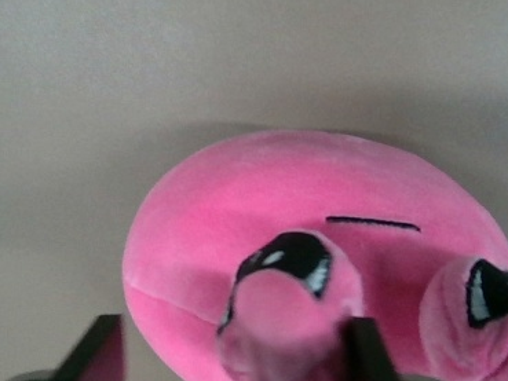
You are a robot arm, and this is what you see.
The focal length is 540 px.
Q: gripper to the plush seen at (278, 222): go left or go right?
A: right
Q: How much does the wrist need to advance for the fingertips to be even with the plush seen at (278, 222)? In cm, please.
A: 4.2 cm
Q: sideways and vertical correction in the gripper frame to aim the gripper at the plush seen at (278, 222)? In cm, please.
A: 1.4 cm right, 3.4 cm up
